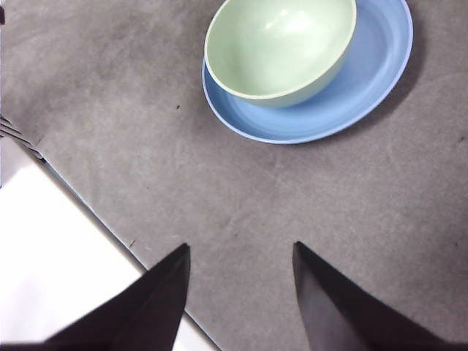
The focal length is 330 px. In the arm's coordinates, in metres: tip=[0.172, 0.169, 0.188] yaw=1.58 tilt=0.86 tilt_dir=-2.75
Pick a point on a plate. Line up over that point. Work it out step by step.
Plate: pixel (365, 88)
Going straight down, the gripper lands at: (322, 289)
Error right in the image: about 0.056 m
Error up in the image: about 0.168 m
Image right, in the arm's axes = (cos(yaw), sin(yaw)) = (cos(1.58), sin(1.58)) = (-0.009, 1.000)
Image up, in the arm's axes = (-sin(yaw), cos(yaw)) = (-1.000, -0.009)
Move = error right * image right + error up * image up = 0.056 * (-0.009, 1.000) + 0.168 * (-1.000, -0.009) = (-0.169, 0.054) m
Goal = tip + move = (0.172, 0.169) + (-0.169, 0.054) = (0.003, 0.223) m
Length of the move = sqrt((-0.169)^2 + 0.054^2) = 0.177 m
Lined up already (within 0.02 m)? 0.177 >= 0.02, so no
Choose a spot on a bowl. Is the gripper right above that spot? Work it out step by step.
Bowl: pixel (281, 44)
Going straight down, the gripper lands at: (322, 289)
Error right in the image: about -0.017 m
Error up in the image: about 0.243 m
Image right, in the arm's axes = (cos(yaw), sin(yaw)) = (cos(1.58), sin(1.58)) = (-0.009, 1.000)
Image up, in the arm's axes = (-sin(yaw), cos(yaw)) = (-1.000, -0.009)
Move = error right * image right + error up * image up = -0.017 * (-0.009, 1.000) + 0.243 * (-1.000, -0.009) = (-0.243, -0.019) m
Goal = tip + move = (0.172, 0.169) + (-0.243, -0.019) = (-0.071, 0.150) m
Length of the move = sqrt((-0.243)^2 + (-0.019)^2) = 0.244 m
Lined up (within 0.02 m)? 0.244 >= 0.02, so no
